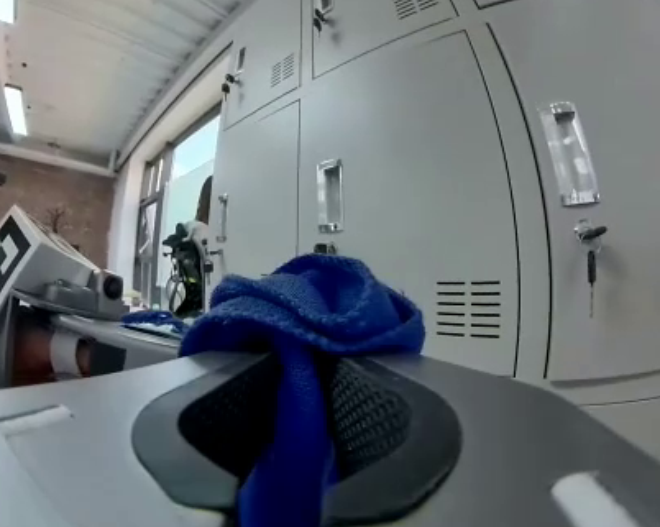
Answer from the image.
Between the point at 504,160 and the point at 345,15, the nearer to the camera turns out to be the point at 504,160.
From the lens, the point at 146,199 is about 2.94 m away.
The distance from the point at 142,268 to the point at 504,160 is 4.06 m.
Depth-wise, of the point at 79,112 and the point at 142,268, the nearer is the point at 79,112.
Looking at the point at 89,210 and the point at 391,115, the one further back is the point at 89,210.
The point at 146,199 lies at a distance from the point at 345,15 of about 3.79 m.
